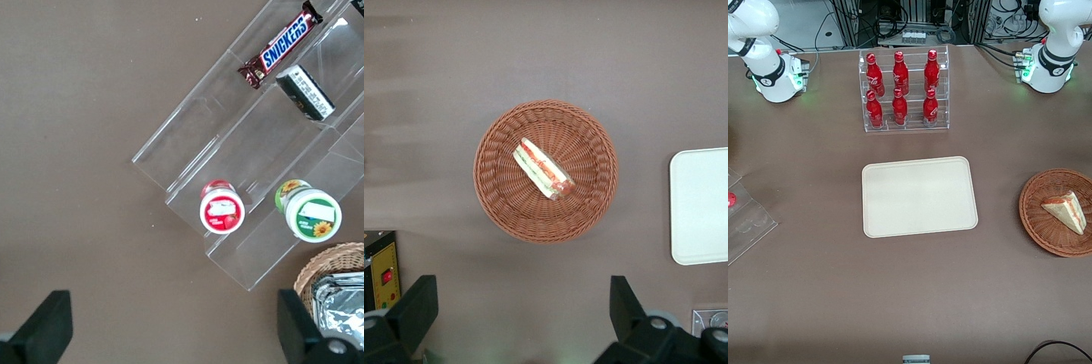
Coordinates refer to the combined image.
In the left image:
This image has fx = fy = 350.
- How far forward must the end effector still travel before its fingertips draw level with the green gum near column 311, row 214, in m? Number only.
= 0.209
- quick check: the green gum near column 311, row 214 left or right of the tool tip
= right
